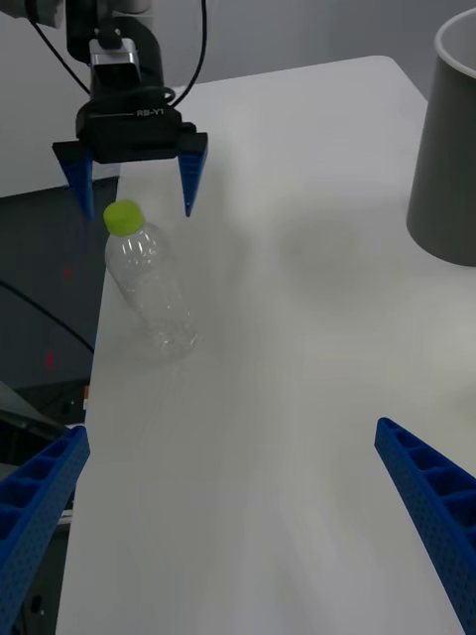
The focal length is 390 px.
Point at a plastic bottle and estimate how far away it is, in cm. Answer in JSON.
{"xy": [139, 259], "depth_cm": 32.1}
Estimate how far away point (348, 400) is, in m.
0.400
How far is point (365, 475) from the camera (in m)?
0.357
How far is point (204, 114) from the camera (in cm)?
75.2
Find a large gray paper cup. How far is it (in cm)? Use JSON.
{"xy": [441, 212], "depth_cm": 46.6}
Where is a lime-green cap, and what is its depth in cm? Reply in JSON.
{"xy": [124, 216], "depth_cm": 30.2}
